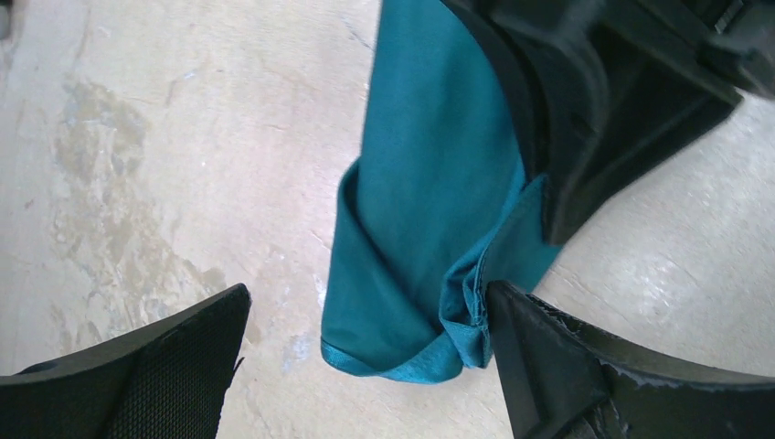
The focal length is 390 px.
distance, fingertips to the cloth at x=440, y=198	62 mm
